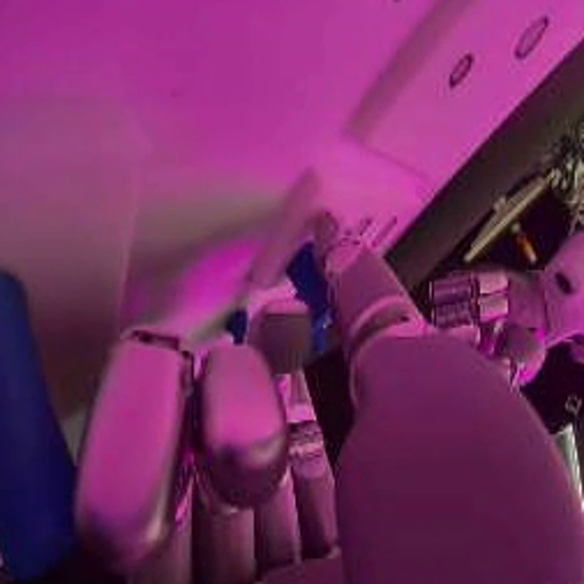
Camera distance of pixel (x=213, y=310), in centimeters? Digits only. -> 14.1
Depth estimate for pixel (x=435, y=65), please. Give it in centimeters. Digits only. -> 9.4
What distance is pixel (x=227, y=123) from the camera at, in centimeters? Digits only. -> 7.9
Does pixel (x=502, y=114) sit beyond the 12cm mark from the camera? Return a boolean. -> true
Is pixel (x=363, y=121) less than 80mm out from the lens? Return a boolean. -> false
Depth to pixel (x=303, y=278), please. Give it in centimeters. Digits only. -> 13.5
